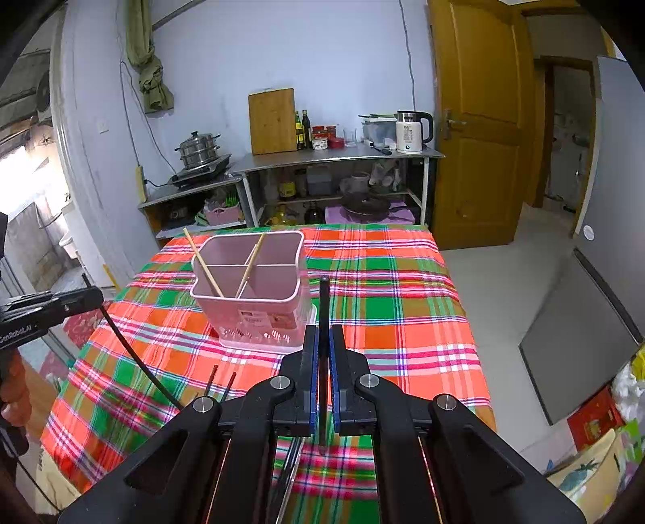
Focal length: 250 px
Q1. Would you say the spot at [447, 156] is behind the spot at [112, 213], depth-wise, from the camera's view?
A1. Yep.

Q2. Distance from camera to the spot at [457, 144]: does it exceed 290 cm?
A2. Nope.

Q3. am i right that the spot at [461, 263] is further from camera than the spot at [454, 142]
A3. Yep.

Q4. What is the distance between the spot at [475, 242] and the spot at [454, 142], measured point to point?
A4. Around 80.1 cm.

Q5. How far back from the lens is the spot at [370, 314]?
A5. Around 37.1 cm.

Q6. Next, the distance between the spot at [461, 263] and the spot at [112, 213].
A6. Around 225.2 cm.

Q7. How far away from the viewer does the spot at [475, 242] sit?
A7. Around 161.8 cm.

